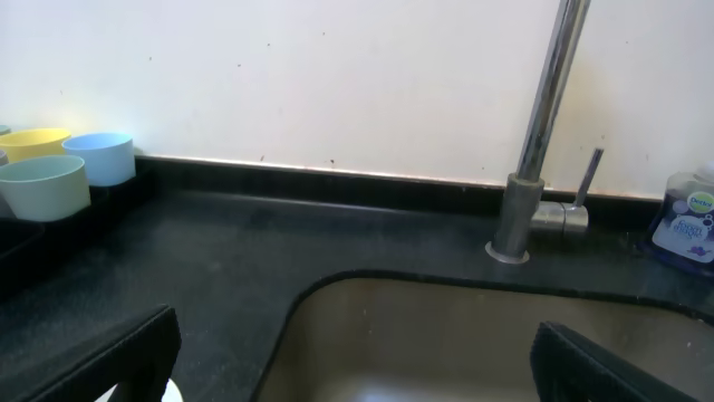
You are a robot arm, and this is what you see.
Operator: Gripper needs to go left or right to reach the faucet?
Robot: right
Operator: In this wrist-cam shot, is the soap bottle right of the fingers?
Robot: yep
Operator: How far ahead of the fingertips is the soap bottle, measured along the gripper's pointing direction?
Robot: approximately 258 mm
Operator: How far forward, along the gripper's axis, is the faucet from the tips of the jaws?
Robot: approximately 255 mm
